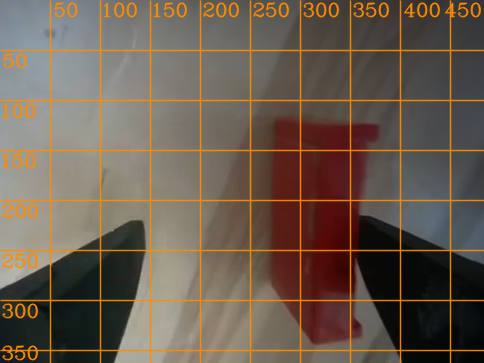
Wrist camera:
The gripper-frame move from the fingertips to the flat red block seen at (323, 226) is 1.7 centimetres to the right, 0.9 centimetres up and 1.4 centimetres back.
